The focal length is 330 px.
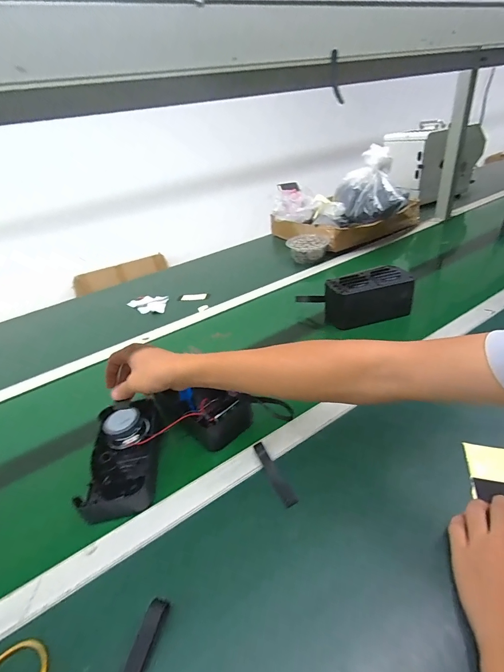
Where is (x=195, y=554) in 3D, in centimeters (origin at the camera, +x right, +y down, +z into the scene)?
(-6.5, 24.9, 37.7)

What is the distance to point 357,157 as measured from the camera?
95.31 inches

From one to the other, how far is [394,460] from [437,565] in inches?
4.93

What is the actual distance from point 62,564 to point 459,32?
0.774 metres

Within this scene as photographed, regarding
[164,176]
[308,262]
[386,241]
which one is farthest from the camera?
[164,176]

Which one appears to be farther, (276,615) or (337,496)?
(337,496)

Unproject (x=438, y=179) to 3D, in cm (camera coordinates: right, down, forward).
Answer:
(74.1, -62.1, 129.8)

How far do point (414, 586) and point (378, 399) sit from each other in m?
0.187

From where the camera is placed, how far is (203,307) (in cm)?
87.7

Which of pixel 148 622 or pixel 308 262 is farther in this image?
pixel 308 262

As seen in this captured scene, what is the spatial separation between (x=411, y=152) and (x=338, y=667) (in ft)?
4.713

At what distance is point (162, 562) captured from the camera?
37.5 centimetres

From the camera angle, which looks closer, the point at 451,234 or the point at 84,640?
the point at 84,640

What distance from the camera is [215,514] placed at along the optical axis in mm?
411

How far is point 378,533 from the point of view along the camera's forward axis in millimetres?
380

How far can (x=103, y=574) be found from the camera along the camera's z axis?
1.225 feet

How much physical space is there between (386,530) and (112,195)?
7.960 feet

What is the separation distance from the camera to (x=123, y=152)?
195.5 cm

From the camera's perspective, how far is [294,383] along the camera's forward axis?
1.280 feet

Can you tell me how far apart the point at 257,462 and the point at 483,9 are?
622 millimetres

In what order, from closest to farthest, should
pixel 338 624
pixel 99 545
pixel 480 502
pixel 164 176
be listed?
1. pixel 338 624
2. pixel 480 502
3. pixel 99 545
4. pixel 164 176

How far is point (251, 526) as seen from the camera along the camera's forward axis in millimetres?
394

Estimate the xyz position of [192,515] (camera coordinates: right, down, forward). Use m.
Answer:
(-0.075, 0.225, 0.414)
